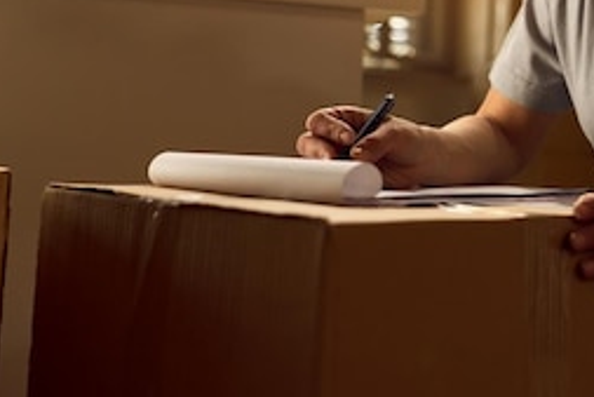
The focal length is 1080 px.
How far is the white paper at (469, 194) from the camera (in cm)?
74.5
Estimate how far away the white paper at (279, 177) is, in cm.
63.6
